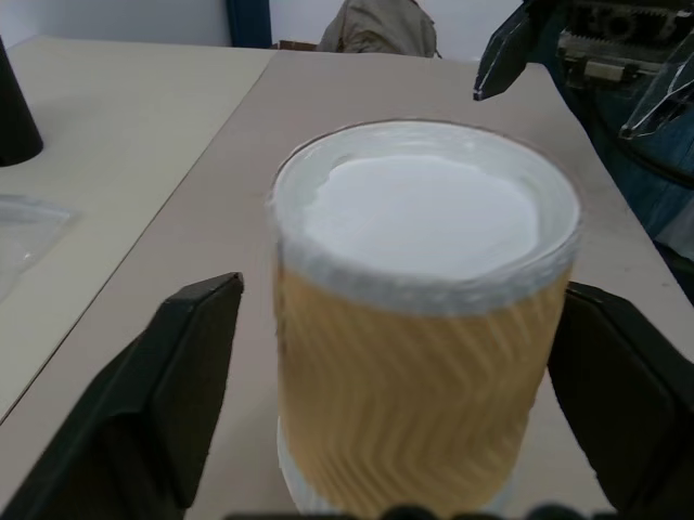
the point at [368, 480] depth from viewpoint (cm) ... 8.6
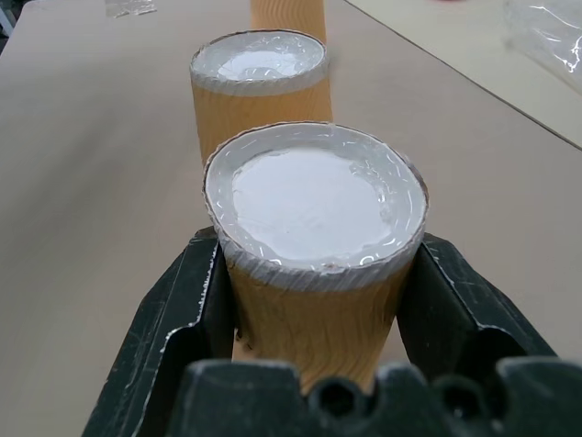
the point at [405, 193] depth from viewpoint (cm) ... 8.1
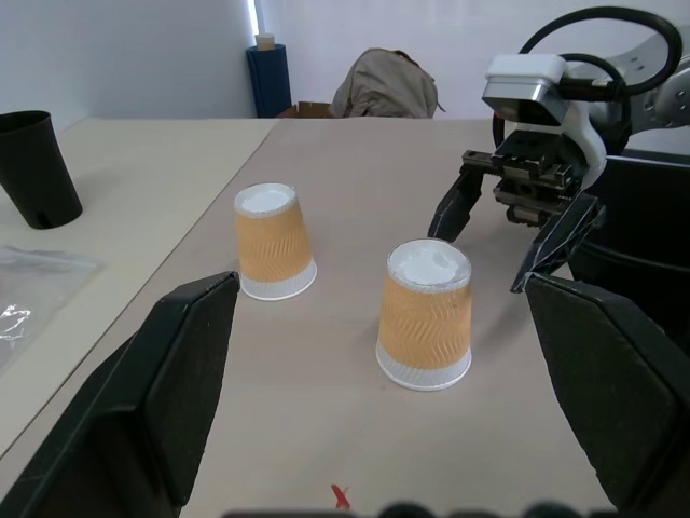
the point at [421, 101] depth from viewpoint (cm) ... 130.7
